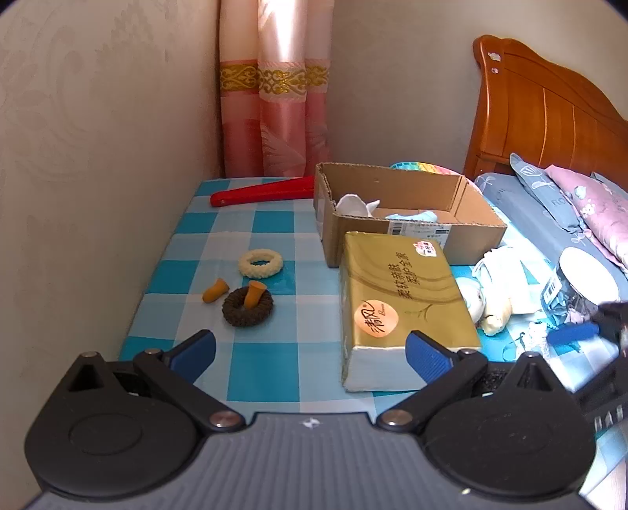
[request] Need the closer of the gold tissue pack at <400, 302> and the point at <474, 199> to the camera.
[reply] The gold tissue pack at <400, 302>
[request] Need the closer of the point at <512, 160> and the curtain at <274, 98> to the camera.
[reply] The curtain at <274, 98>
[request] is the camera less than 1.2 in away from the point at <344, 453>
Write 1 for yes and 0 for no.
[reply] 0
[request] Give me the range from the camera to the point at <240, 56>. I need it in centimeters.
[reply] Approximately 47.1 cm
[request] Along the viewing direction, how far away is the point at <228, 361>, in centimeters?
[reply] Approximately 22.6 cm
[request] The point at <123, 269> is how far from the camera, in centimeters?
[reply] Approximately 23.8 cm
